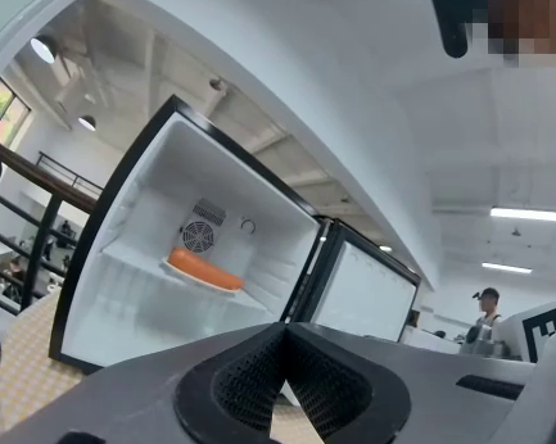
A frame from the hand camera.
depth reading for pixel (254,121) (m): 3.5
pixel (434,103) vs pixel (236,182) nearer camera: pixel (236,182)
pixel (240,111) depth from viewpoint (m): 3.4
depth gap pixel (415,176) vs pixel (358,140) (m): 0.9
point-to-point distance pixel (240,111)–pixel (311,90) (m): 2.4
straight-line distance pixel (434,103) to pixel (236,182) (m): 2.9
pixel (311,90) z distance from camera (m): 1.4
